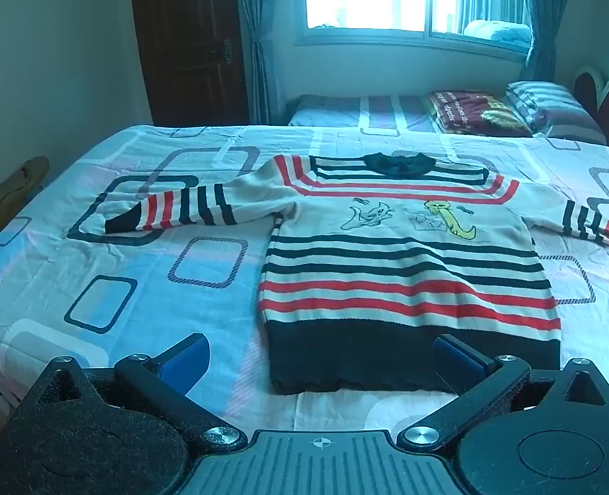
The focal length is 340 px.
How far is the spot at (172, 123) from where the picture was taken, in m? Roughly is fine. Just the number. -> 2.37
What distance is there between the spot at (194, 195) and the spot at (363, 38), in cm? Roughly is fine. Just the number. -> 183
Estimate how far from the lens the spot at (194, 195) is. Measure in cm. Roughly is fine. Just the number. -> 64
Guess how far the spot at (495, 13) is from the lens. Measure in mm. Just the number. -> 2366
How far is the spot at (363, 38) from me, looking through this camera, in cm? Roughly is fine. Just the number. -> 186
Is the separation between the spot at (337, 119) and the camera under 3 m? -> Yes.
